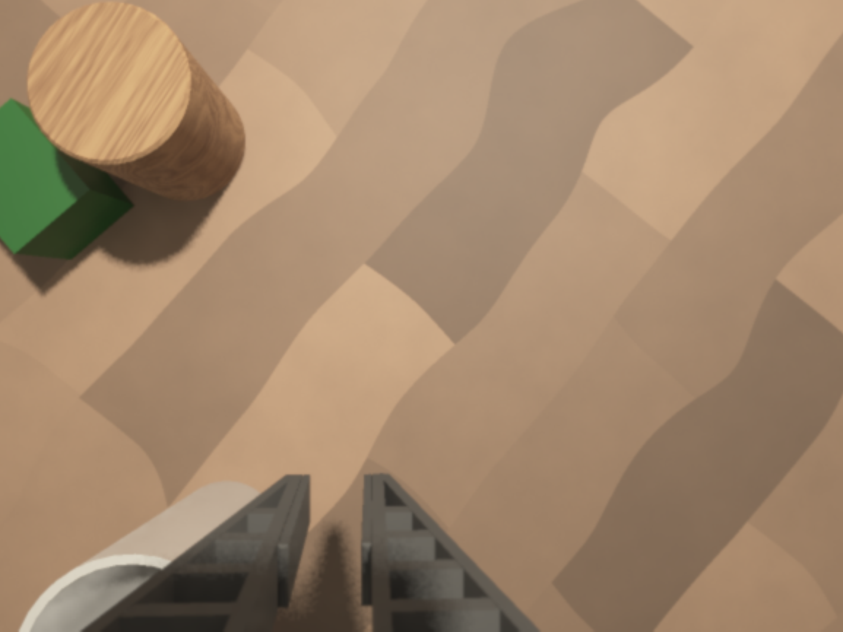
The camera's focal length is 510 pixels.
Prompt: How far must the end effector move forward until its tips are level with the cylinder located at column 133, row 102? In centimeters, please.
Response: 4.1 cm

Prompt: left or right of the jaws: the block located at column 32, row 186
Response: Left

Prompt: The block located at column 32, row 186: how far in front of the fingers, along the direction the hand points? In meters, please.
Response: 0.077 m

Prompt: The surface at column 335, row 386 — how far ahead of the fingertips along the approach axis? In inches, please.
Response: 4.3 in

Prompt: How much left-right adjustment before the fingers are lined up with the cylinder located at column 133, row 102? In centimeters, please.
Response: 7.6 cm left

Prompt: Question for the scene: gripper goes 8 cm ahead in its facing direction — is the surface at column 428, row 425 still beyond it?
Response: Yes

